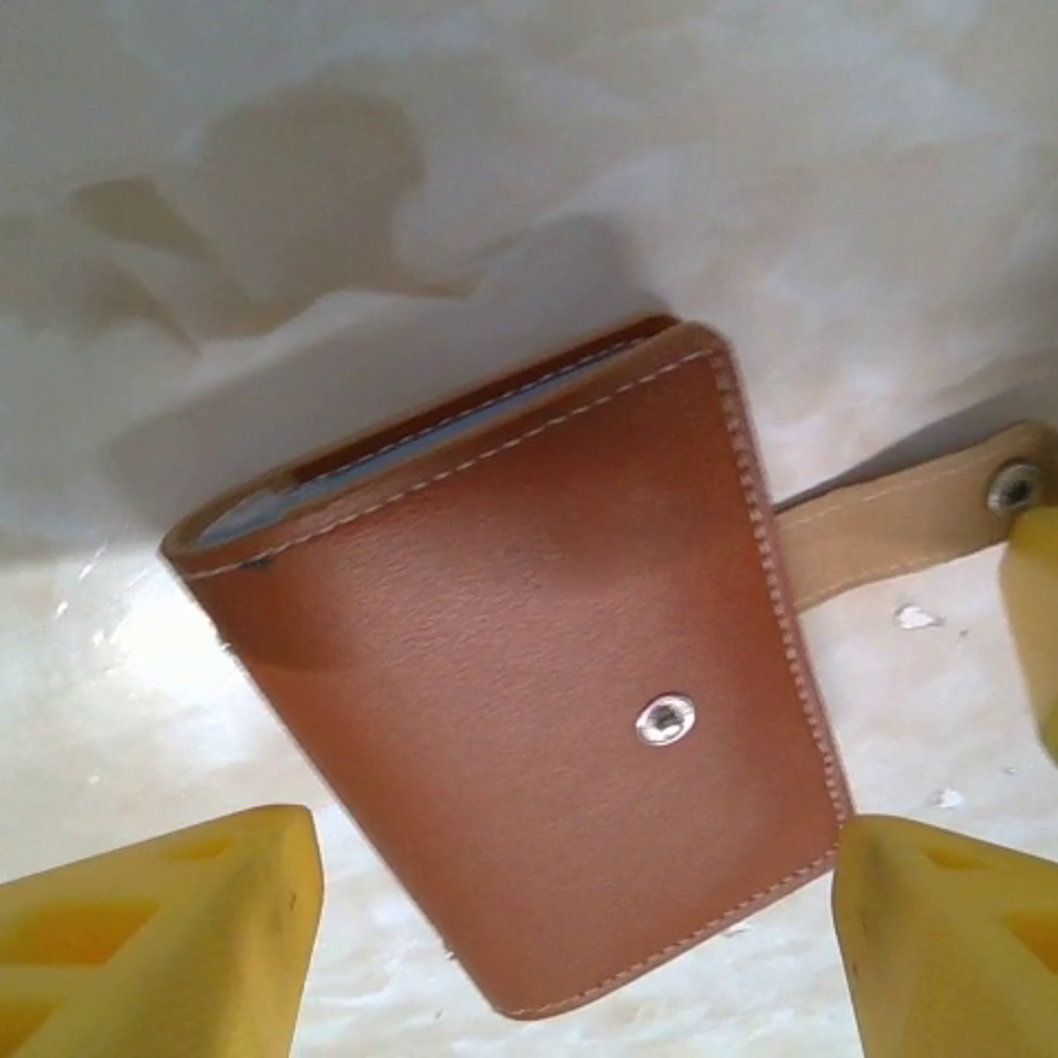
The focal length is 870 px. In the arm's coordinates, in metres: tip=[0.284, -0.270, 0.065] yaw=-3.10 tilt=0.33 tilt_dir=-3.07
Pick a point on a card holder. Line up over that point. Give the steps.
Card holder: at (510, 607)
Where the gripper would land: (511, 699)
Gap right in the image ~ 0.001 m
Gap up in the image ~ 0.015 m
Image right, in the arm's axes = (cos(yaw), sin(yaw)) = (cos(-3.10), sin(-3.10)) = (-0.999, -0.042)
Image up, in the arm's axes = (-sin(yaw), cos(yaw)) = (0.042, -0.999)
Move = gap right * image right + gap up * image up = 0.001 * (-0.999, -0.042) + 0.015 * (0.042, -0.999) = (0.000, -0.015) m
Goal = tip + move = (0.284, -0.270) + (0.000, -0.015) = (0.284, -0.285) m
Length of the move = sqrt(0.000**2 + (-0.015)**2) = 0.015 m
Already lined up (within 0.02 m)? 0.015 < 0.02, so yes
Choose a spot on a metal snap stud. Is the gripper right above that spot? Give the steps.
Metal snap stud: at (666, 717)
Where the gripper would land: (511, 699)
Gap right in the image ~ 0.024 m
Gap up in the image ~ -0.008 m
Image right, in the arm's axes = (cos(yaw), sin(yaw)) = (cos(-3.10), sin(-3.10)) = (-0.999, -0.042)
Image up, in the arm's axes = (-sin(yaw), cos(yaw)) = (0.042, -0.999)
Move = gap right * image right + gap up * image up = 0.024 * (-0.999, -0.042) + (-0.008) * (0.042, -0.999) = (-0.024, 0.007) m
Goal = tip + move = (0.284, -0.270) + (-0.024, 0.007) = (0.260, -0.263) m
Length of the move = sqrt((-0.024)**2 + 0.007**2) = 0.025 m
Lined up (within 0.02 m)? 0.025 >= 0.02, so no
